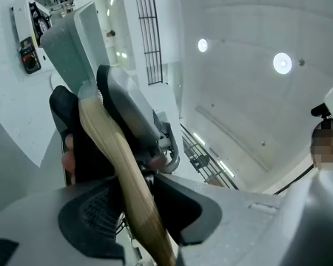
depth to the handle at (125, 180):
0.09m
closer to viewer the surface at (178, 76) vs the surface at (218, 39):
the surface at (218, 39)
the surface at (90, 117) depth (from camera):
0.08m
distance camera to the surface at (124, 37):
3.46m
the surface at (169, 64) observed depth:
4.97m
